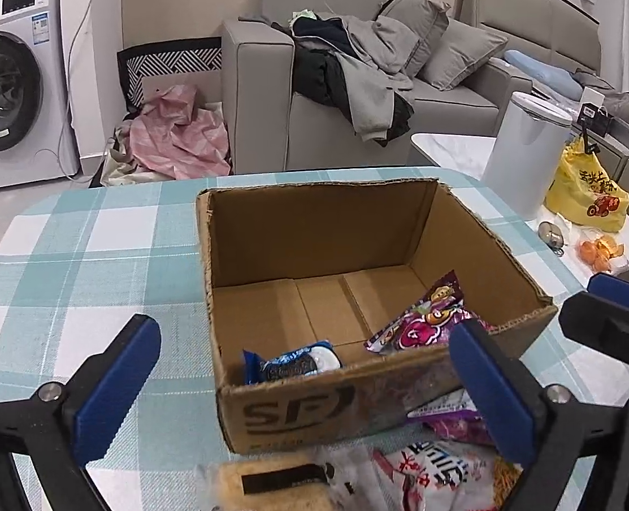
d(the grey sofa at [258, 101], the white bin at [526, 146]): 829 mm
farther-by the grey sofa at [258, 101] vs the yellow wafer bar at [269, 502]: 891 mm
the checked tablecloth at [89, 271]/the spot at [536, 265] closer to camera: the checked tablecloth at [89, 271]
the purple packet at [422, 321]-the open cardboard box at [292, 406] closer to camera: the open cardboard box
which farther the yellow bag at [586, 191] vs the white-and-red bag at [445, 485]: the yellow bag
